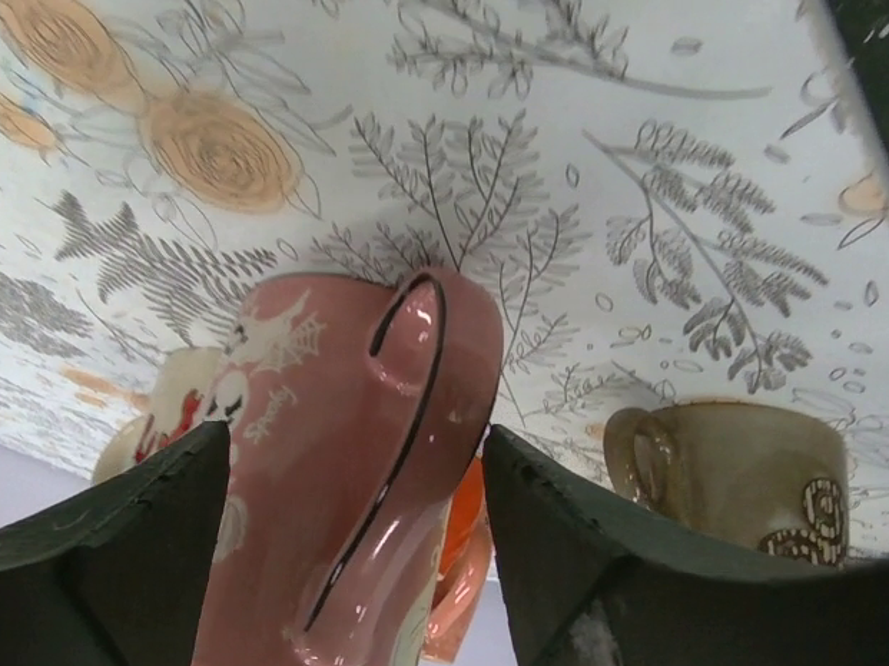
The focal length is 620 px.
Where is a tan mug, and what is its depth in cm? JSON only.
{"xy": [740, 466], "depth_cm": 18.2}
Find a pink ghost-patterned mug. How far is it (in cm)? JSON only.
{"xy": [325, 487], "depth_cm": 15.3}
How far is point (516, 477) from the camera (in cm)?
11.5
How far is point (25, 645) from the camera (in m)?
0.061
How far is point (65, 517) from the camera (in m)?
0.084
